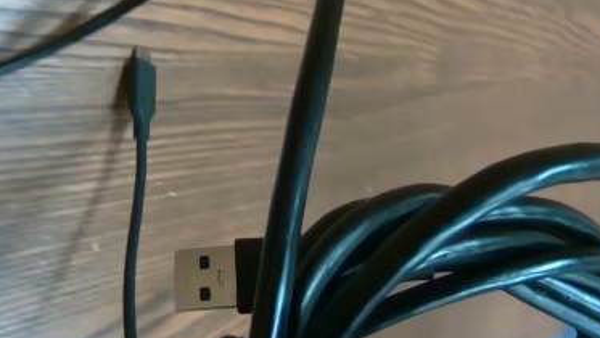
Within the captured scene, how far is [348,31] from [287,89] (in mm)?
61

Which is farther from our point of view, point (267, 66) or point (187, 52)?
point (267, 66)

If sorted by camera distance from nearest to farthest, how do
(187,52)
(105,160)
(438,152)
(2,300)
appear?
(2,300)
(105,160)
(187,52)
(438,152)

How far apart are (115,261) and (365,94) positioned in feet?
0.626

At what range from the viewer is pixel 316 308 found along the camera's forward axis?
0.271 feet

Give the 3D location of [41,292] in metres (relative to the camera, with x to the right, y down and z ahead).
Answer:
(-0.104, 0.049, 0.205)

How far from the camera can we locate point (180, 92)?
9.44 inches

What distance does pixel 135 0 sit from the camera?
215 millimetres

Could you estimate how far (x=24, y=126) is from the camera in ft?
0.629

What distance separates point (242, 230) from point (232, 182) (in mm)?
28

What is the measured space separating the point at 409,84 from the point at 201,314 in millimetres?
216

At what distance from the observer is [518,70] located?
50.9 centimetres

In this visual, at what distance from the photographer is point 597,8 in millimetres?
658

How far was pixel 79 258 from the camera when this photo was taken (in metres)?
0.215

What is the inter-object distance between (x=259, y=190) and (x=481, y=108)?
0.263 metres

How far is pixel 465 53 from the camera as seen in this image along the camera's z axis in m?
0.430

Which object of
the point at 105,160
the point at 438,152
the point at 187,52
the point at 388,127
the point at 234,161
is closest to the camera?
the point at 105,160

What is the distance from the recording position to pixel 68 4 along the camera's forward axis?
19.8 centimetres

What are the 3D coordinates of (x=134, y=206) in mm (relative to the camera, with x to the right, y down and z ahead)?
(-73, 17, 229)

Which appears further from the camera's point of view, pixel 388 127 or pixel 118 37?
pixel 388 127

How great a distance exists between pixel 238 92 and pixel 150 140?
0.055 m

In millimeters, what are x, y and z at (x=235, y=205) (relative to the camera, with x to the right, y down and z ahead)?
(-34, 19, 273)

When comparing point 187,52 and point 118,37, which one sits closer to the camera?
point 118,37
